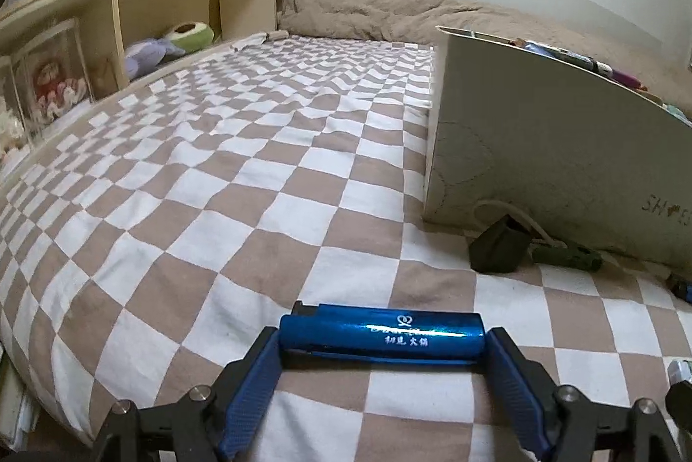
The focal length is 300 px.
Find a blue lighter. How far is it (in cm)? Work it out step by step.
Pixel: (381, 333)
Edge pixels: (380, 362), (383, 308)
Apparent size = √((383 - 380)² + (362 - 308)²) = 54 px
Physical size ≈ 2.0 cm
Distance from the camera = focal length × physical size / apparent size = 300 × 2.0 / 54 = 11.1 cm
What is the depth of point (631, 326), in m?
0.12
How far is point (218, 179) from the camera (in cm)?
18.3
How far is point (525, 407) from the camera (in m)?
0.07
